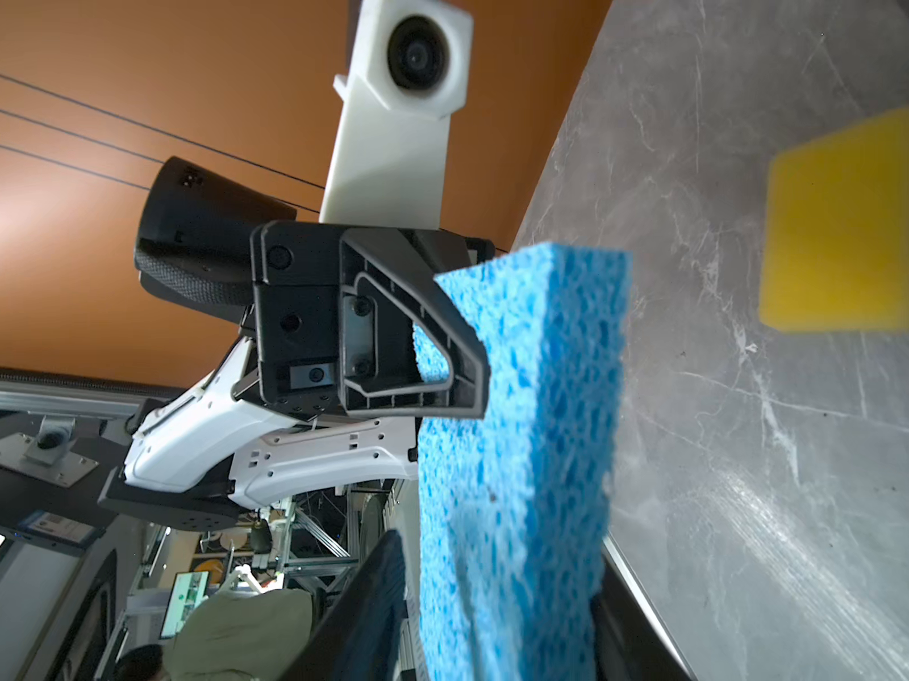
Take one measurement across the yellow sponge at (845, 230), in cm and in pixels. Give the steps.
Real size ≈ 11.3 cm
Opposite edges: (841, 330), (850, 127)
Size in the image = √((850 - 841)² + (330 - 127)²) = 203 px
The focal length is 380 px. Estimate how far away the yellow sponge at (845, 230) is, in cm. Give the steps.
Distance = focal length × real size / size in the image = 380 × 11.3 / 203 = 21.2 cm
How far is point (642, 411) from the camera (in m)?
0.345
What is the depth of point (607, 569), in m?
0.076
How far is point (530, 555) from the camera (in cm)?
6.5
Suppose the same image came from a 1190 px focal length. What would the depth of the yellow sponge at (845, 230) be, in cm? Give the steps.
Distance = focal length × real size / size in the image = 1190 × 11.3 / 203 = 66.2 cm
